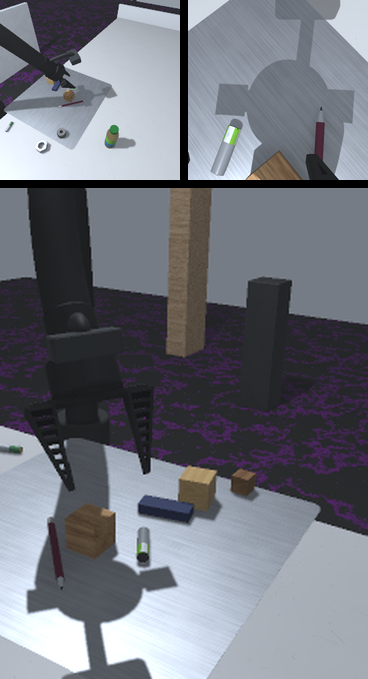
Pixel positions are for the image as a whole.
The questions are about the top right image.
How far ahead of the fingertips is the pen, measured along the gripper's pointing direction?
7.1 centimetres

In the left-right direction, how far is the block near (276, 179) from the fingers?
Right 2.0 centimetres

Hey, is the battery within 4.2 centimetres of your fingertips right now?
No

